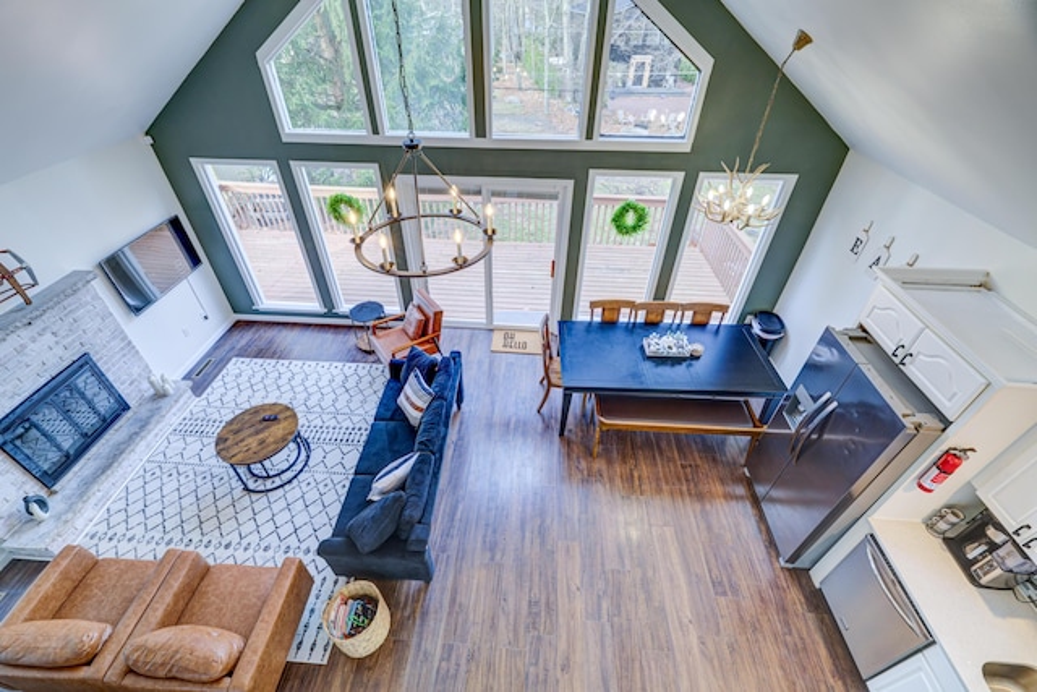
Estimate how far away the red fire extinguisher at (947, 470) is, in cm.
259.8
